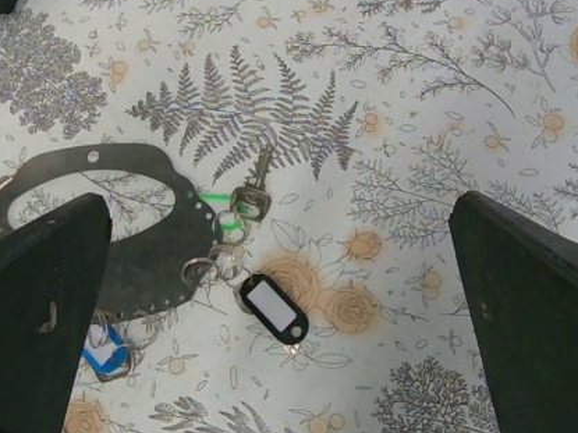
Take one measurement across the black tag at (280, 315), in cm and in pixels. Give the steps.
Real span: about 4.8 cm
Opposite edges: (245, 280), (302, 337)
Apparent span = sqrt((302 - 245)^2 + (337 - 280)^2) = 81 px
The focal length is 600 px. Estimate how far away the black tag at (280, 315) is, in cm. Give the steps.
Distance from the camera = focal length * real span / apparent span = 600 * 4.8 / 81 = 35.6 cm
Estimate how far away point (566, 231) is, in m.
0.364
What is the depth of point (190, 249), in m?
0.380
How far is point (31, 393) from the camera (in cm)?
10.5
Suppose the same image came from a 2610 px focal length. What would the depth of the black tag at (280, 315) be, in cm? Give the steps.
Distance from the camera = focal length * real span / apparent span = 2610 * 4.8 / 81 = 154.7 cm
